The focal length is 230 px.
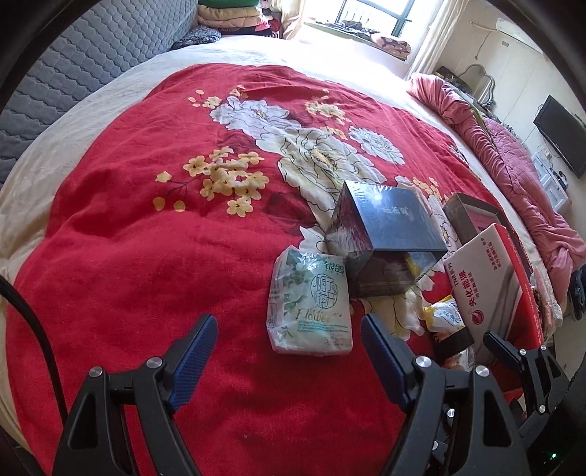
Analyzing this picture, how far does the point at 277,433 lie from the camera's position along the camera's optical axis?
11.6cm

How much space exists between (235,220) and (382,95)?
29.58 inches

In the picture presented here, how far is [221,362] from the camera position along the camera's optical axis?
13.4 cm

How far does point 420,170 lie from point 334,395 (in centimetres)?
37.7

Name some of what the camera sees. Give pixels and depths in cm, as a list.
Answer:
- red floral blanket (146, 238): 15.6 cm
- pale green tissue pack (310, 304): 14.4 cm

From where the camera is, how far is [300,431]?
0.389 ft

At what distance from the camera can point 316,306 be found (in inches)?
5.70

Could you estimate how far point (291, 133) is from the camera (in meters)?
0.298

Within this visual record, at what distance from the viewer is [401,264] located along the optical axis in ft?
0.499

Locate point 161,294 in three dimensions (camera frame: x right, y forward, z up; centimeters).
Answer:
(-9.2, 13.9, -2.7)

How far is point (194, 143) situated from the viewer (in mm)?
230

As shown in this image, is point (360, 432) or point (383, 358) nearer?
point (383, 358)

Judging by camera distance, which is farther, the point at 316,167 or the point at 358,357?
the point at 316,167

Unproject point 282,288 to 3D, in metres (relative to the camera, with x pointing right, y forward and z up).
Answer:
(-0.006, 0.151, -0.022)

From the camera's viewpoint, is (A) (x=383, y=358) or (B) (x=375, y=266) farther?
(B) (x=375, y=266)

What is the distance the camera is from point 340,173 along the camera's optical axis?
0.262m

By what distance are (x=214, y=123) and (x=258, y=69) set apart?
0.276m

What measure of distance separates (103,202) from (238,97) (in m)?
0.299
